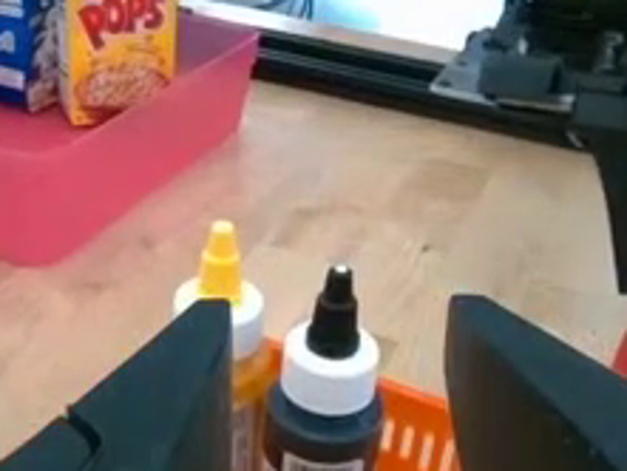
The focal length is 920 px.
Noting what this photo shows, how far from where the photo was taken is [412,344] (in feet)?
1.438

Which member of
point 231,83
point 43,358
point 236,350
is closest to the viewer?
point 236,350

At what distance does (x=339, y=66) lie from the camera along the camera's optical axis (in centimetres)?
72.4

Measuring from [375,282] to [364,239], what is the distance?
0.044 meters

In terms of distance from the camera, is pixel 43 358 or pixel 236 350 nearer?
pixel 236 350

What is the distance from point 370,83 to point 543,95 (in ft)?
0.975

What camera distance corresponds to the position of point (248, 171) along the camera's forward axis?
0.580 metres

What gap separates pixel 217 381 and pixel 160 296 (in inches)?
14.71

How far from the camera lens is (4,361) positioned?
39.6 cm

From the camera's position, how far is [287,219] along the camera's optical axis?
53.3 cm

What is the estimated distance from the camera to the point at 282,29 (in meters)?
0.801

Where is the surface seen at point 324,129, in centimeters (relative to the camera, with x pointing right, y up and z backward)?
(0.7, 7.6, -65.2)

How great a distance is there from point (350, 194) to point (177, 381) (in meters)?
0.491

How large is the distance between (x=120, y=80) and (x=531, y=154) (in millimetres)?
288

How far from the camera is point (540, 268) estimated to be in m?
0.512

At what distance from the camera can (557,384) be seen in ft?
0.274

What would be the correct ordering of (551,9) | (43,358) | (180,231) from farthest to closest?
(551,9) > (180,231) > (43,358)

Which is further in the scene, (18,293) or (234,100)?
(234,100)

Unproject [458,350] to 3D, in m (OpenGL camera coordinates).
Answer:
(0.015, -0.012, -0.102)

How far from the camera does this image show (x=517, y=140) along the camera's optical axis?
0.667 m

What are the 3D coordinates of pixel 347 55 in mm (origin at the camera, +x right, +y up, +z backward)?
(27, 149, -751)

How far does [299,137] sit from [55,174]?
23.8cm
